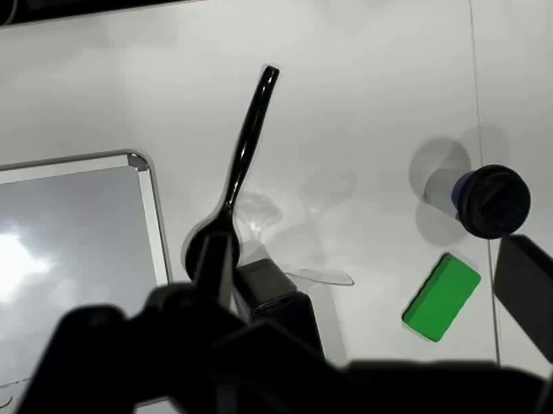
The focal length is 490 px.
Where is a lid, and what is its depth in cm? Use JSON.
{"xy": [492, 203], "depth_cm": 50.3}
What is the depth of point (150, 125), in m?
0.507
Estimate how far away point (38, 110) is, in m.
0.479
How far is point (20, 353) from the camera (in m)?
0.512
